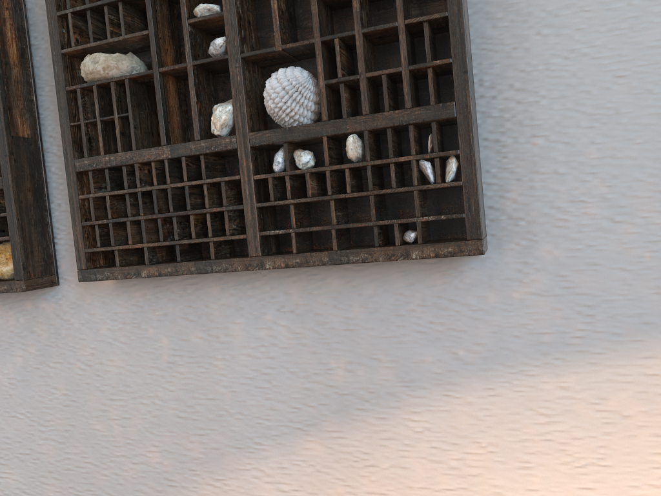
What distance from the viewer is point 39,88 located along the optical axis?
76cm

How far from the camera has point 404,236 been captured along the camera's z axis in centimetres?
56

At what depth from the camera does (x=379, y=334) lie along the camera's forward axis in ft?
2.04

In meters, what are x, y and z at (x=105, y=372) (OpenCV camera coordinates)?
(-0.29, 0.17, 0.74)

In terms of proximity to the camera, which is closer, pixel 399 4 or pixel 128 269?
pixel 399 4

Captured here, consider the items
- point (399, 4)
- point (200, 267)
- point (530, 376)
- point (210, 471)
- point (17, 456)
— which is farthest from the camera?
point (17, 456)

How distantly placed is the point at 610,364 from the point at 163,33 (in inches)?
22.9

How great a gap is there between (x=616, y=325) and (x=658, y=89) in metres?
0.22

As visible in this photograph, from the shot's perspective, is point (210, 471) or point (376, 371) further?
point (210, 471)

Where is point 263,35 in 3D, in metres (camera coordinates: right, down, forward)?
(-0.07, -0.23, 0.64)

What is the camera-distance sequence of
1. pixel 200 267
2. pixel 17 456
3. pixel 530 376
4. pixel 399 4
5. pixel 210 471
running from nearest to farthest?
pixel 399 4
pixel 530 376
pixel 200 267
pixel 210 471
pixel 17 456

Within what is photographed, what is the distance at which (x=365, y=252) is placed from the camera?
1.85 feet

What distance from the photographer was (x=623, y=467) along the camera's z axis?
0.55 m

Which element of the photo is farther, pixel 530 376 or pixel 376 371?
pixel 376 371

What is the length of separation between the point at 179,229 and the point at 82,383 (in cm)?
28

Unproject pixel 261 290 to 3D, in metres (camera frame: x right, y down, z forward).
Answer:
(-0.08, 0.05, 0.67)

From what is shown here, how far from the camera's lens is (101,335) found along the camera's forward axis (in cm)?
74

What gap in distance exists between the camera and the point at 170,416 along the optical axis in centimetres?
71

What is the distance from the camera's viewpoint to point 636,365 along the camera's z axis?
54 cm

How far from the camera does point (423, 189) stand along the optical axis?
54 centimetres

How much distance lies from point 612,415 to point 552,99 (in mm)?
312

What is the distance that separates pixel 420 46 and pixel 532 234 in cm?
22

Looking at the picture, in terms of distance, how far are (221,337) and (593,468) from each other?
42cm
